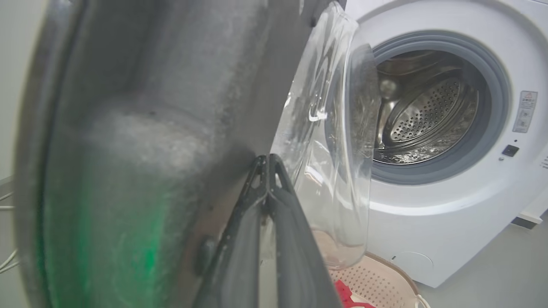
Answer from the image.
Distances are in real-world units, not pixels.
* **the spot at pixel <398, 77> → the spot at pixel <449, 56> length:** 390 millimeters
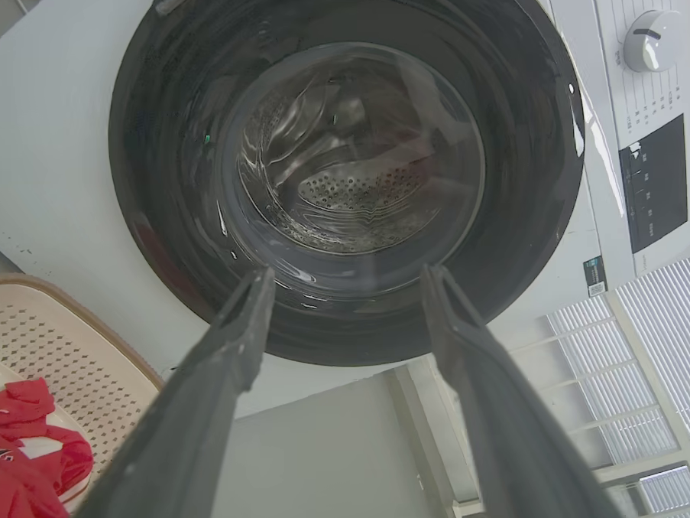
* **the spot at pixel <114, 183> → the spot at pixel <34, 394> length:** 294 millimeters
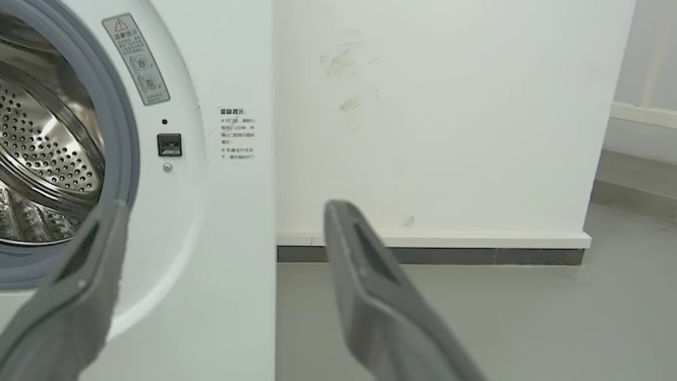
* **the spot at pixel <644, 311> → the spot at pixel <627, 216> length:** 440 millimeters
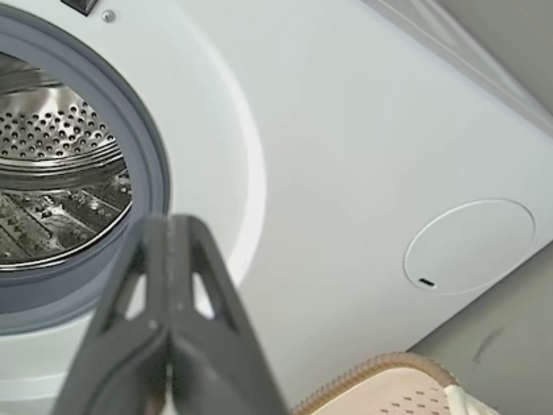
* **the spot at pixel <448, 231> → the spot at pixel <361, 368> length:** 139 millimeters
